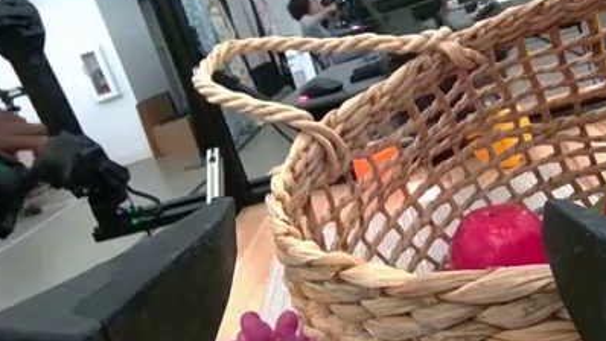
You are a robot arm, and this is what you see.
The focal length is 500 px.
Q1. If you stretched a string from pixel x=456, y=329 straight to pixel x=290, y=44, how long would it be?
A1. approximately 22.3 centimeters

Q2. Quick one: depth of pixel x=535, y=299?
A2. approximately 11.2 centimeters

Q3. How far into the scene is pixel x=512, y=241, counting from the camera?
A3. approximately 30.4 centimeters

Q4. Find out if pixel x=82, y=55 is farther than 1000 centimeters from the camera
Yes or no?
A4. no

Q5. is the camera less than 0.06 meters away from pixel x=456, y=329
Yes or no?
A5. no

